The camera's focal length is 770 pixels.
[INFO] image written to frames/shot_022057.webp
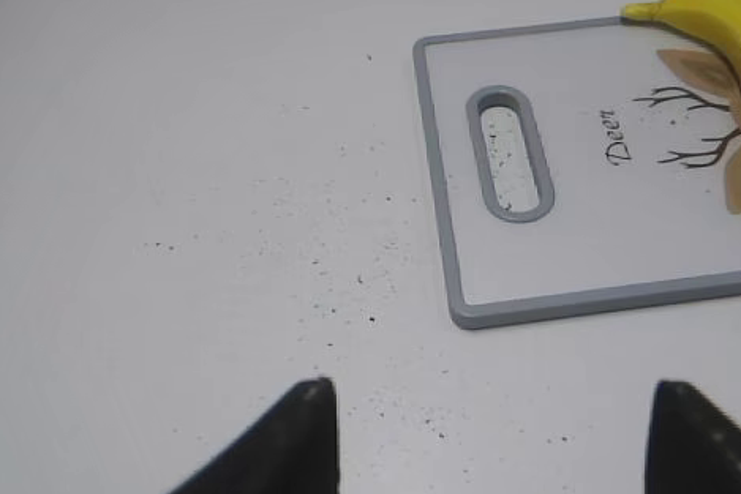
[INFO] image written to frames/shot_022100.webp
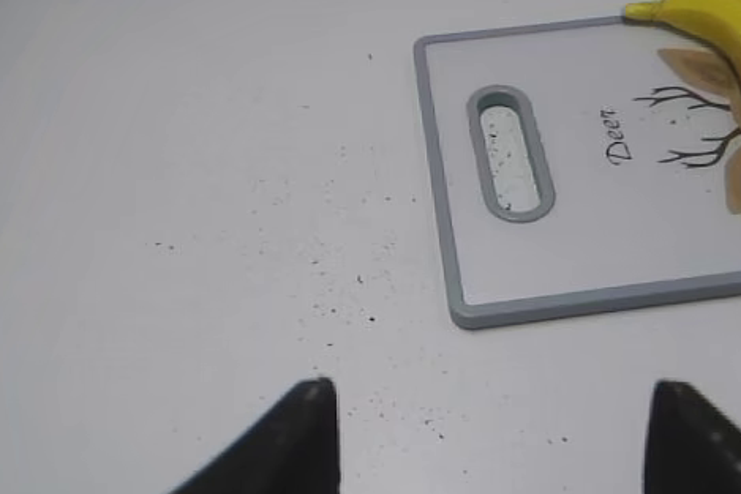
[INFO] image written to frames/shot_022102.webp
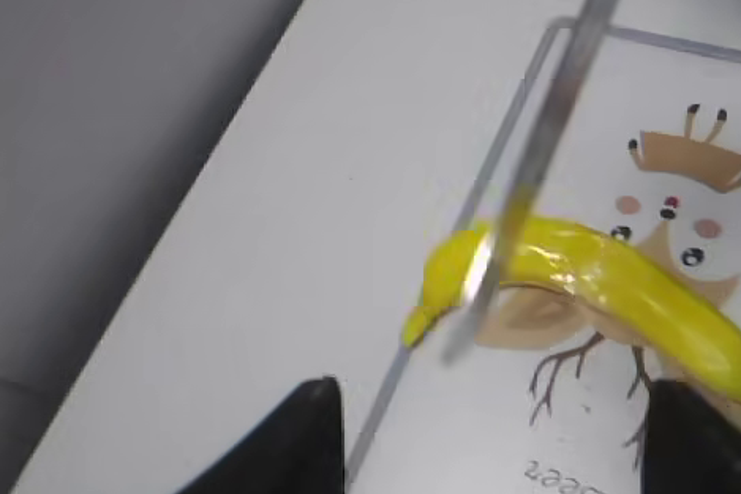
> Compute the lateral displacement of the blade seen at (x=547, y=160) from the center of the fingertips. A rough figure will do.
Should be 0.03 m to the right.
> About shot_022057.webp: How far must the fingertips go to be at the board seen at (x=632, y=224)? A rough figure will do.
The board seen at (x=632, y=224) is 0.30 m away.
